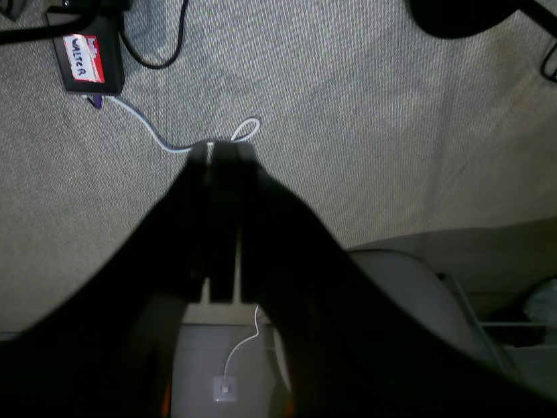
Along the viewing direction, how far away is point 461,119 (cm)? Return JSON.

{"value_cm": 79.4}

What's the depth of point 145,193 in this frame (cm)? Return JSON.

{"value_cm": 81.8}

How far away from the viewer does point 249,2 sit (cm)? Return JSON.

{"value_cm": 56.3}

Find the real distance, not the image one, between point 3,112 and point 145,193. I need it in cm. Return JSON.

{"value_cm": 32.0}

